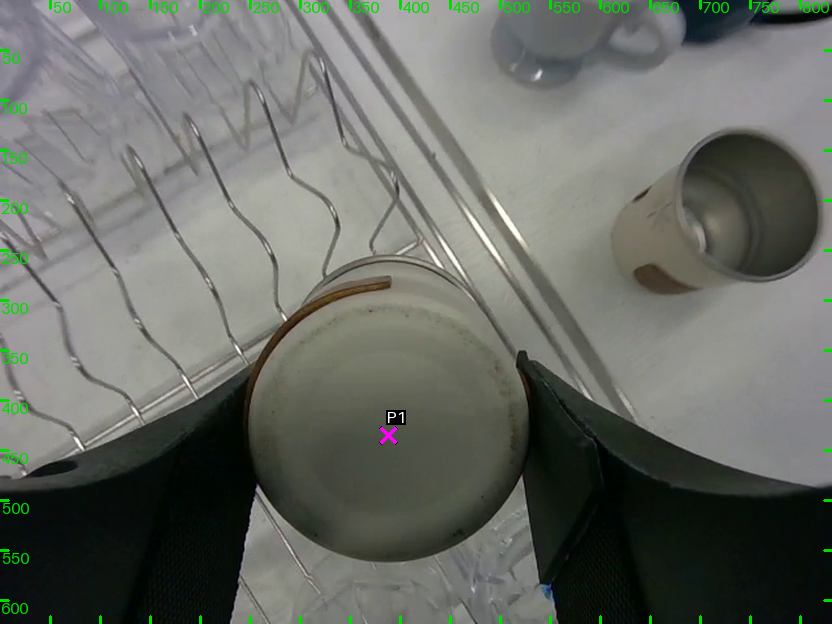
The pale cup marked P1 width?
6.2 centimeters
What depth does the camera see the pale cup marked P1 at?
10.9 centimeters
